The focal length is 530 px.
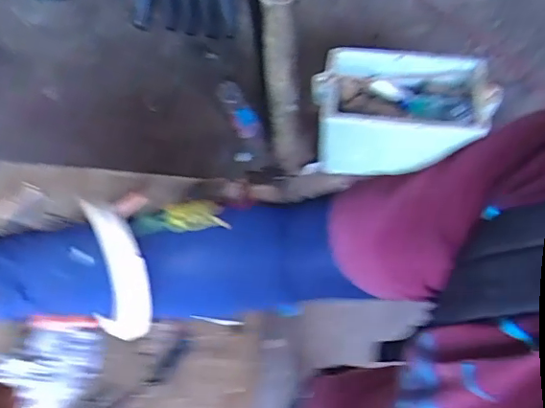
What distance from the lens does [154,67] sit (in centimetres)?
176.0

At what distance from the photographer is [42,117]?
1.76 metres

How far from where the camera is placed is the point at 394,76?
1.46 meters

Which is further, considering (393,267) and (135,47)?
(135,47)

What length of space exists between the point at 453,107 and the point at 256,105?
22.40 inches

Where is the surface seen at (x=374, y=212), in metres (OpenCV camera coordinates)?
(0.066, 0.005, 0.344)

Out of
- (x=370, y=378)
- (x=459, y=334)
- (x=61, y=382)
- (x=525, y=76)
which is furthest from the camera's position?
(x=525, y=76)

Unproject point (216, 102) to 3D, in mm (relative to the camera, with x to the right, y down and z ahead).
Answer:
(-176, -318, 1678)

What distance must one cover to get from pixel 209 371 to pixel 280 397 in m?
0.12

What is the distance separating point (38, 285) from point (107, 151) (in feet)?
5.34

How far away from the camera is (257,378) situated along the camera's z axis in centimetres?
83.6

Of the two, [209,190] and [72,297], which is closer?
[72,297]

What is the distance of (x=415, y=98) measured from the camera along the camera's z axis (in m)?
1.42

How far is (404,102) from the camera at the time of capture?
1.46 m

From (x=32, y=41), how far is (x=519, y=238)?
1.85 meters

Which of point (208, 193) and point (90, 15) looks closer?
point (208, 193)

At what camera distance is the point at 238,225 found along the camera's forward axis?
15.18 inches

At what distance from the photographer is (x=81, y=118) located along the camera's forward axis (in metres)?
1.79

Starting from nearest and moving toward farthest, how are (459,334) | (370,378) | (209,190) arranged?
(459,334) < (370,378) < (209,190)

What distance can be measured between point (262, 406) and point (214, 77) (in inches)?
47.68

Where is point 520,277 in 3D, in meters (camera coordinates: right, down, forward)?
(0.121, 0.036, 0.261)

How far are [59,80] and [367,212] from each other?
160.7cm

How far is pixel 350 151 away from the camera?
1.43 m
